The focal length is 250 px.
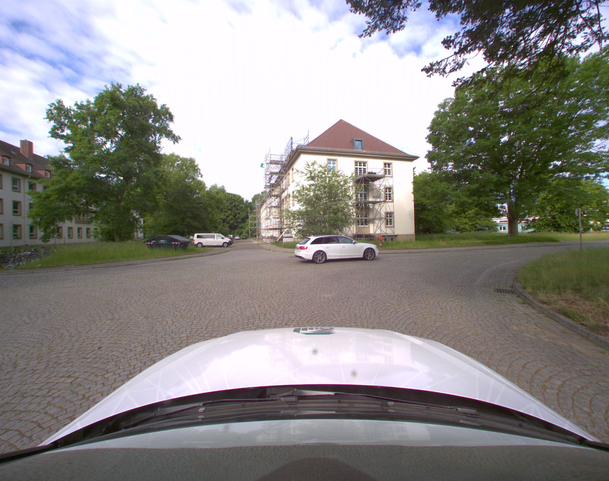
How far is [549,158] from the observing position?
2279 cm

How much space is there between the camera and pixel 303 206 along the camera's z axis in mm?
28190

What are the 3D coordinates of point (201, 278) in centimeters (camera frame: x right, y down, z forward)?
(-362, 131, 893)

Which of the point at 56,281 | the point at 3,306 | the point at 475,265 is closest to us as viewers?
the point at 3,306

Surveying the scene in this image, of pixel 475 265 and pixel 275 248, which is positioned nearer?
pixel 475 265

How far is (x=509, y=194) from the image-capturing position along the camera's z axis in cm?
2342

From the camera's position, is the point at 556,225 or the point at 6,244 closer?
the point at 6,244

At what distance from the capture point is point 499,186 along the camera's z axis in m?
23.5

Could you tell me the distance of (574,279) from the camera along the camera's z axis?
622cm

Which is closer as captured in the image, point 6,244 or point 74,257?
point 74,257

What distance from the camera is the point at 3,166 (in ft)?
122

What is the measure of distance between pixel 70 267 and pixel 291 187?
27.6 m

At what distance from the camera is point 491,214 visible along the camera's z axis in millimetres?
28383

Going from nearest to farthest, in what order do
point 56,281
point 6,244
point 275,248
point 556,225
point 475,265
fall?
1. point 56,281
2. point 475,265
3. point 275,248
4. point 6,244
5. point 556,225

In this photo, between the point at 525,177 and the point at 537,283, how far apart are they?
23.3 metres

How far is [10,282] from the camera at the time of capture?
954cm

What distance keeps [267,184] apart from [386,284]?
38.9 metres

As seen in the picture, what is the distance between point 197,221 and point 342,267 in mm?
47197

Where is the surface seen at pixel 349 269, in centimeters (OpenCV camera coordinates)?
(184, 117, 1020)

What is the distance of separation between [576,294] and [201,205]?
63230mm

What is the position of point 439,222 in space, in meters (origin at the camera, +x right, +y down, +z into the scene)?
(24.68, -3.20, 44.90)

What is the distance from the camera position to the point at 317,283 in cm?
772

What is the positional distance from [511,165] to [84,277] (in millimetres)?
32123
